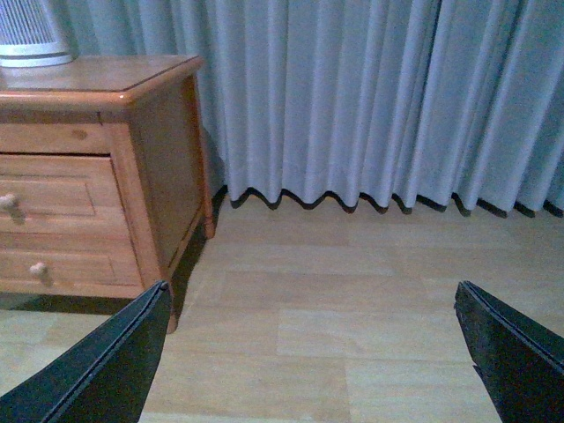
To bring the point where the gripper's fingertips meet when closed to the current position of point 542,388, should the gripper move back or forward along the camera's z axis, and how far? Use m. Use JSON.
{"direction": "back", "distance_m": 0.028}

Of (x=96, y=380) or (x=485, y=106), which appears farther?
(x=485, y=106)

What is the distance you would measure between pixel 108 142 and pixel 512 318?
52.9 centimetres

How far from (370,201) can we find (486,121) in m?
0.429

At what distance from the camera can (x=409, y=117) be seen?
1.004m

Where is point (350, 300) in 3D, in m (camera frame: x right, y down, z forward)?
(0.163, 0.203, 0.842)

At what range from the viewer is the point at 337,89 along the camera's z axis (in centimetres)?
96.4

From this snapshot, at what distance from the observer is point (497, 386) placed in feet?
0.274

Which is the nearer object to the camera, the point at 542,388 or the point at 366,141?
the point at 542,388

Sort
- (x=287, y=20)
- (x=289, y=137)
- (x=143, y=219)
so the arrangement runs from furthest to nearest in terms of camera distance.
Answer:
(x=289, y=137) > (x=287, y=20) > (x=143, y=219)

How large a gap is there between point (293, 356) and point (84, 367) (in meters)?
0.691

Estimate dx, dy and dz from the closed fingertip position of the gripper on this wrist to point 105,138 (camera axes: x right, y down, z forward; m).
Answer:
(-0.259, -0.132, 0.394)

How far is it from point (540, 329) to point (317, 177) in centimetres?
103.0

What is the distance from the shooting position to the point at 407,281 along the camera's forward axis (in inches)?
35.49

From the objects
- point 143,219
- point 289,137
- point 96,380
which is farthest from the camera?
point 289,137

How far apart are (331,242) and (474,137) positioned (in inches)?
21.29

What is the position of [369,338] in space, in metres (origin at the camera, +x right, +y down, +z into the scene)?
(0.187, 0.263, 0.746)

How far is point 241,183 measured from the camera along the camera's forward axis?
3.700 feet

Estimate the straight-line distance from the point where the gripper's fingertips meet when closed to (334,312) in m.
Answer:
0.744

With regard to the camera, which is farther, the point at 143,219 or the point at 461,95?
the point at 461,95

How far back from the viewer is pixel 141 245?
582 millimetres

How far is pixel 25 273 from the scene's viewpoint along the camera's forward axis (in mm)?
633

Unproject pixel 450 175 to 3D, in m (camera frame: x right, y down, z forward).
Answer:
(0.531, -0.126, 1.101)

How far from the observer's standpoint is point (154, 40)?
88.1 centimetres

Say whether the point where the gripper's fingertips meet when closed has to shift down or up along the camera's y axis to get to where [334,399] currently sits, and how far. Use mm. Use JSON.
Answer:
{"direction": "down", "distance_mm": 308}

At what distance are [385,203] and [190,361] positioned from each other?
2.474 feet

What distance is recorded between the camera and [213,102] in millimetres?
990
